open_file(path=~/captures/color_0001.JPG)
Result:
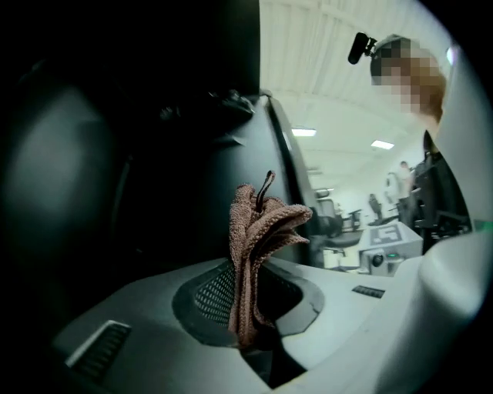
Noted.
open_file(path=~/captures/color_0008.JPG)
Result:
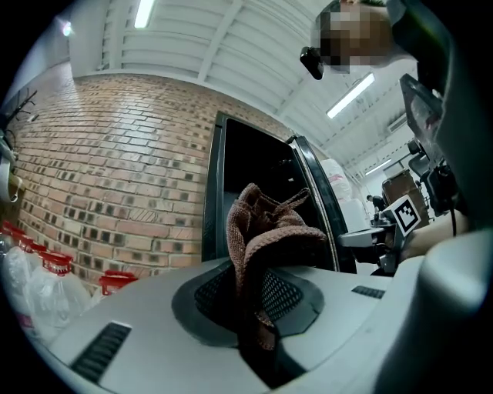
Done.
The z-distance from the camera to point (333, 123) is 205.4 centimetres.
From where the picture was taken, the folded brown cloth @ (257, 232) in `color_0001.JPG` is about 9.5 centimetres away.
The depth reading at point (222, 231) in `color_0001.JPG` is 14.9 centimetres.
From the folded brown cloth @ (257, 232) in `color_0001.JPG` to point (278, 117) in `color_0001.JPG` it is 25.1 centimetres.
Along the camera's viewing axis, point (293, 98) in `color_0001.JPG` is 156.8 centimetres out.
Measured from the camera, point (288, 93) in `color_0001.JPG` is 148.3 centimetres away.
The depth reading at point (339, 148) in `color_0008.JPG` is 266.3 centimetres.
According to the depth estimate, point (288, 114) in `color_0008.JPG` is 192.8 centimetres from the camera.
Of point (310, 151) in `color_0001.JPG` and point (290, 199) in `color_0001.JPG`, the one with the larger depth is point (310, 151) in `color_0001.JPG`.
